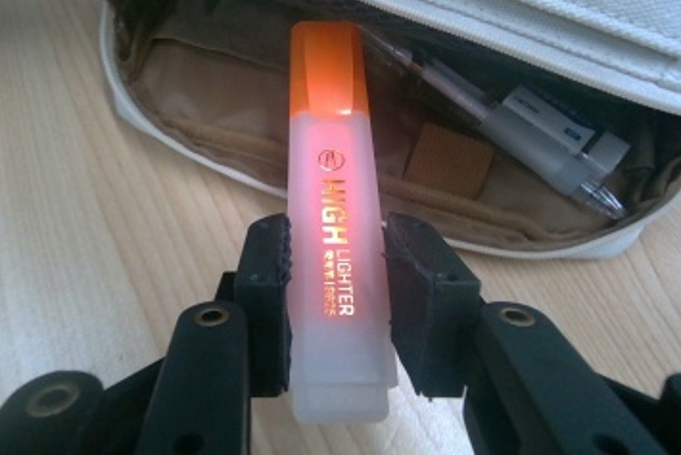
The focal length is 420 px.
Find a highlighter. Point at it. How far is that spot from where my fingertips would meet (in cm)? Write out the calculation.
Where the fingertips would meet: pixel (333, 248), depth: about 11.2 cm
Highlighter: pixel (342, 354), depth: about 8.1 cm
Forward = object depth - fingertip depth = 8.1 - 11.2 = -3.1 cm
Right of the fingertips: about -0.1 cm
Down from the fingertips: about 1.9 cm
Distance = sqrt(forward^2 + right^2 + down^2) = sqrt((-3.1)^2 + (-0.1)^2 + 1.9^2) = 3.6 cm
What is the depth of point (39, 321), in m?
0.14
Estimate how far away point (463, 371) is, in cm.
7.2
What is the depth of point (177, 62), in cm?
17.7
